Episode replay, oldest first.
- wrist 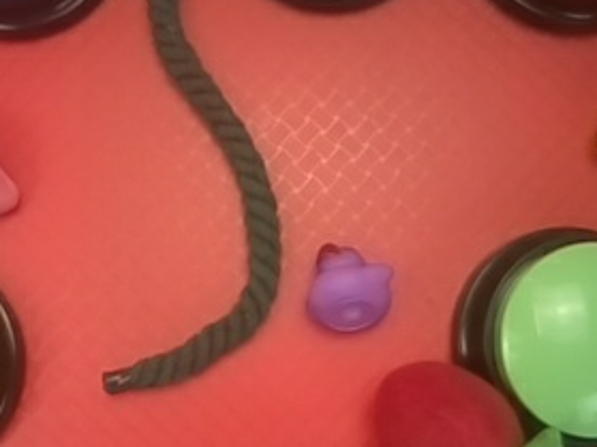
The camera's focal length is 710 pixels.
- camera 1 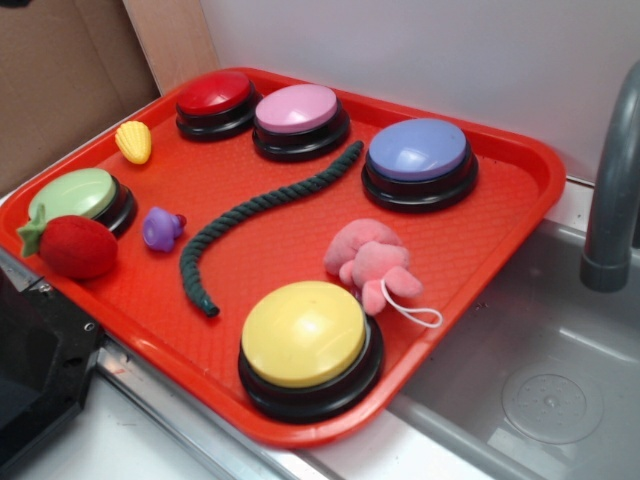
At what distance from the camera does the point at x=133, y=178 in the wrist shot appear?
about 29.9 centimeters
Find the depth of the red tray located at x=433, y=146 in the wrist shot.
about 30.4 centimeters
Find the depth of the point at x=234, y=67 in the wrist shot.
about 30.8 centimeters
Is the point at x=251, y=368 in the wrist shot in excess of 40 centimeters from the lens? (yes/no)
no
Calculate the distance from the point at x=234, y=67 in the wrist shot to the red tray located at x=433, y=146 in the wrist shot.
about 9.0 centimeters
